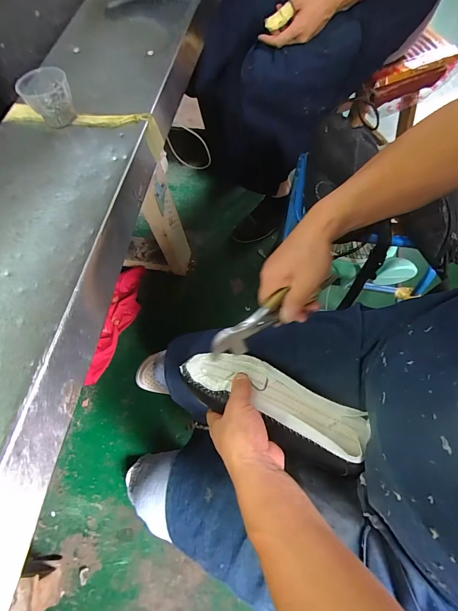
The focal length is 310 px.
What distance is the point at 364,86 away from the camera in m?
0.80

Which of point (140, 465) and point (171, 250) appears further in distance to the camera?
point (171, 250)

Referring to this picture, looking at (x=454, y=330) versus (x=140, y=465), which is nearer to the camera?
(x=454, y=330)

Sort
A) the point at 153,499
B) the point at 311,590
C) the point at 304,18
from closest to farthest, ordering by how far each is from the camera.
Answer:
the point at 311,590, the point at 153,499, the point at 304,18

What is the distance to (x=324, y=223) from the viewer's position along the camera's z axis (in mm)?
351

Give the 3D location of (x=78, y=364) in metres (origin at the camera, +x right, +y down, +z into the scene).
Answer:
(-0.161, 0.063, 0.332)

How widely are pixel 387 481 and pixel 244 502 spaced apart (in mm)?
133

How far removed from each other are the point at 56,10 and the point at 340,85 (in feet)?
2.14

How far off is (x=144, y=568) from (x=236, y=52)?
4.317ft

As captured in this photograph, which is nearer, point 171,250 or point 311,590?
point 311,590

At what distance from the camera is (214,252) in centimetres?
112.6

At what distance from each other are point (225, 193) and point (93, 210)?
38.87 inches

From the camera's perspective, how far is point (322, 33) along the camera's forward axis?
26.46 inches

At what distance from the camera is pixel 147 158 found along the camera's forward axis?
1.468 ft

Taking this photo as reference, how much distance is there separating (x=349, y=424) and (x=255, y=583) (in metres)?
0.20

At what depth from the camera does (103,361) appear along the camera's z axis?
1045mm

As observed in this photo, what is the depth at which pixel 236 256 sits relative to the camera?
112.1cm

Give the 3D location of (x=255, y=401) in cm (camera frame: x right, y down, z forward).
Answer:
(3.1, 11.5, 37.3)

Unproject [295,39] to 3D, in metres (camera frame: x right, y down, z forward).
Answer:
(0.145, -0.578, 0.675)

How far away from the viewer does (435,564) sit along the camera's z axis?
0.25m

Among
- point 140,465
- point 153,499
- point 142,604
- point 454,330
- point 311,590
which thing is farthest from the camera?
point 142,604

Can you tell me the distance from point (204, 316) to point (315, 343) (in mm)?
722

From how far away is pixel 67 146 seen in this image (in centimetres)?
43.3
